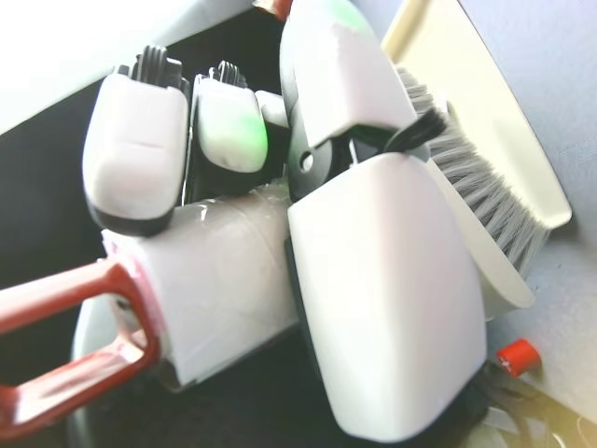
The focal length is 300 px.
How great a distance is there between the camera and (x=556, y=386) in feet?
0.922

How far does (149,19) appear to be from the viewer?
285 mm

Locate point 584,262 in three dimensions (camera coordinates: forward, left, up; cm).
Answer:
(18.2, -18.5, -1.4)

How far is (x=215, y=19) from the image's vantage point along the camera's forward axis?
328 millimetres

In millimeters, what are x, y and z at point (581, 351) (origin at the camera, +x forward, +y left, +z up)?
(223, -225, -89)

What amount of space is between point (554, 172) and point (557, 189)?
1.0 cm

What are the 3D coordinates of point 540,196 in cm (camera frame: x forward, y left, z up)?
(18.4, -15.5, 2.8)

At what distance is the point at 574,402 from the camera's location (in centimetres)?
26.4

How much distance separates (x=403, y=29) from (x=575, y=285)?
22.8 centimetres

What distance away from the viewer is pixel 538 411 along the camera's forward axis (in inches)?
12.64

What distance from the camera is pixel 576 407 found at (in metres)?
0.263

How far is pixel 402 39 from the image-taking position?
9.06 inches

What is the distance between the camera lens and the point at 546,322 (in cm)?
25.2

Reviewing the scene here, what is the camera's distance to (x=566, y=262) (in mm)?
197
